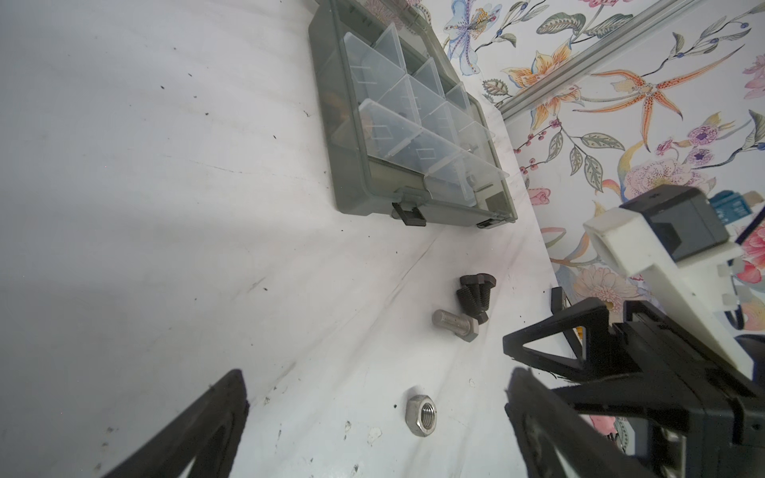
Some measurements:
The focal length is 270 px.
1. side-to-side offset of the nut located at (421, 415) from fingertips
A) right: 35 millimeters B) left: 35 millimeters
A)
2. How far do I need to slide sideways to line up with the silver screw located at (455, 326)?
A) right: 79 millimeters B) left: 79 millimeters
A)
3. With 95 millimeters more along my pointing direction, would I still be short of the silver screw located at (455, 326)?
A) No B) Yes
B)
4. Would moving the gripper 39 millimeters in its pointing direction leave it still before the nut located at (421, 415)?
A) No B) Yes
B)
